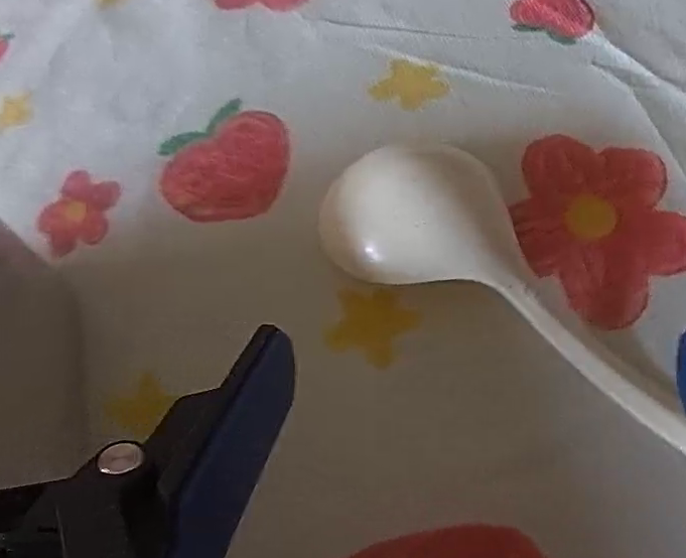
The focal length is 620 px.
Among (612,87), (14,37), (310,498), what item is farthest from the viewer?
(14,37)

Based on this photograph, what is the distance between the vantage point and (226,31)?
24.8 cm

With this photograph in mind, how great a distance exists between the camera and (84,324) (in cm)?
19.6

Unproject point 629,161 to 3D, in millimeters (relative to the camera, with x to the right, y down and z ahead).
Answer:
(95, -38, 189)

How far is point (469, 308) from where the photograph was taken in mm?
178

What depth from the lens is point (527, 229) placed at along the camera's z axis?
0.19m

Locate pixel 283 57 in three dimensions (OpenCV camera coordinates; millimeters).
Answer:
(-26, -86, 235)

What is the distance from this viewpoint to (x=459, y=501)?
15.5 centimetres

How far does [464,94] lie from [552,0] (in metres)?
0.07

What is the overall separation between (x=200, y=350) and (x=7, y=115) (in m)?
0.16

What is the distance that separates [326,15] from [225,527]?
21.3 centimetres

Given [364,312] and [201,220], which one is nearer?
[364,312]

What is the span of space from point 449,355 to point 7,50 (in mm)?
265

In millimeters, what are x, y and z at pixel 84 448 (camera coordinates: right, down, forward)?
(-80, 53, 173)

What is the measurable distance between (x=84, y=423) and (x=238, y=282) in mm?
68

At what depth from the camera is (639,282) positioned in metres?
0.17

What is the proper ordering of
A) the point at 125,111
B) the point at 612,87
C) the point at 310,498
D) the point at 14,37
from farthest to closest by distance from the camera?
1. the point at 14,37
2. the point at 125,111
3. the point at 612,87
4. the point at 310,498

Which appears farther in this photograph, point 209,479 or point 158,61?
point 158,61

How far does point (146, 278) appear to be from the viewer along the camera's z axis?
0.655 ft

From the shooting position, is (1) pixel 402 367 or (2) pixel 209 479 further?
(1) pixel 402 367

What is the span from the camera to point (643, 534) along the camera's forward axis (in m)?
0.14

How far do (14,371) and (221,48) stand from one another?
6.22 inches

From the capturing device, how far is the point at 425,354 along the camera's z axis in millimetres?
174
